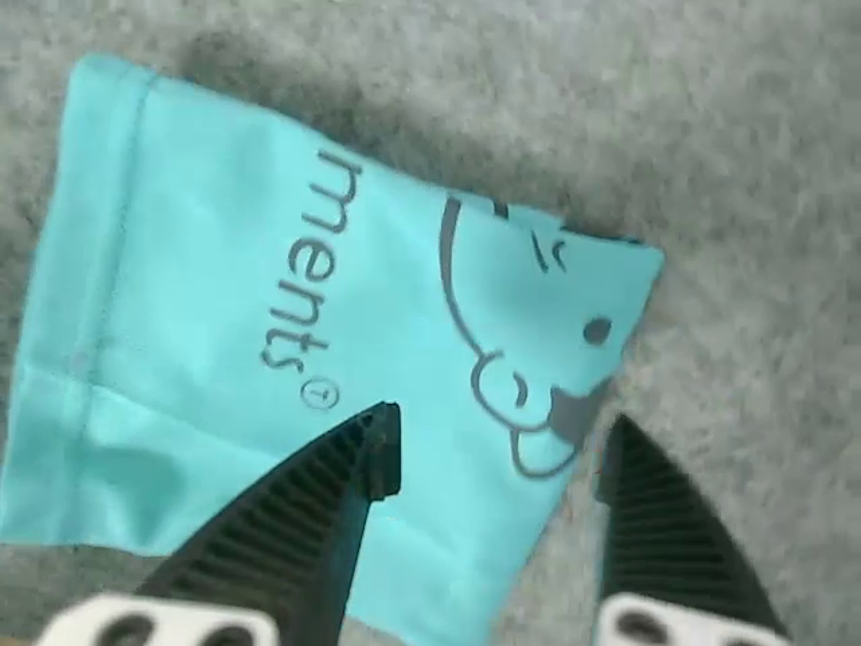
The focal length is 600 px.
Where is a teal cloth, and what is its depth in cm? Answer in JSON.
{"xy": [269, 269], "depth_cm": 18.7}
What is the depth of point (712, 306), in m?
0.196
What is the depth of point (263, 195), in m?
0.178
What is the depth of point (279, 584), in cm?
8.3
